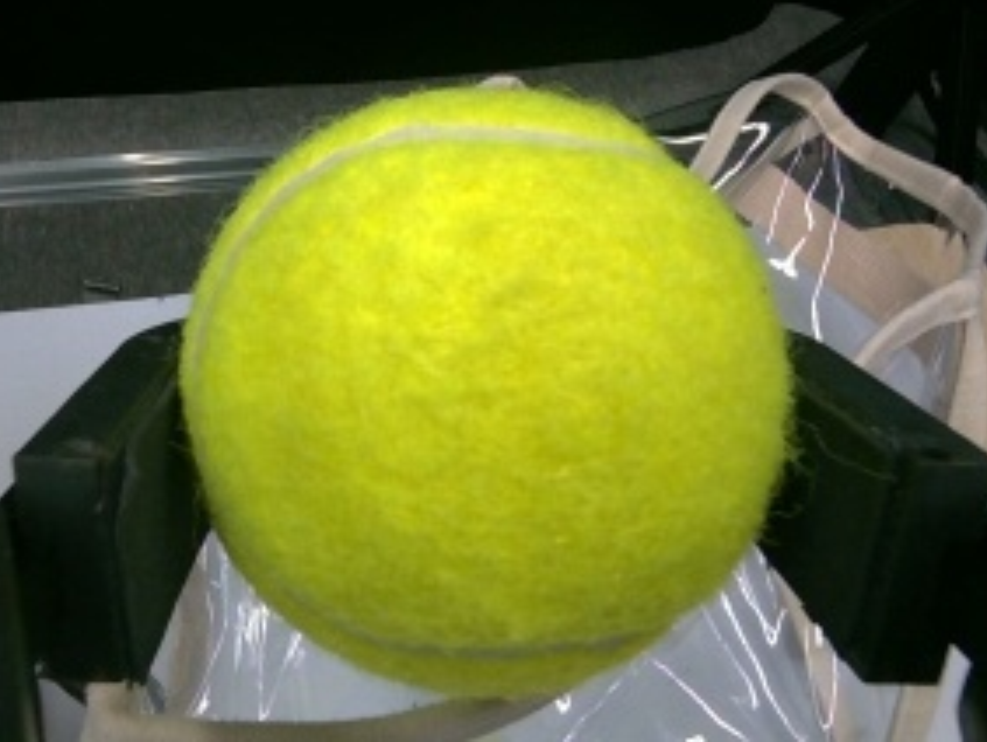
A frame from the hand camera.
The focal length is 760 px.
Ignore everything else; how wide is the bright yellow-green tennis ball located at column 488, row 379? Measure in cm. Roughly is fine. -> 6
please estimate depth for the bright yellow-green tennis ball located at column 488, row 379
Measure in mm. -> 64
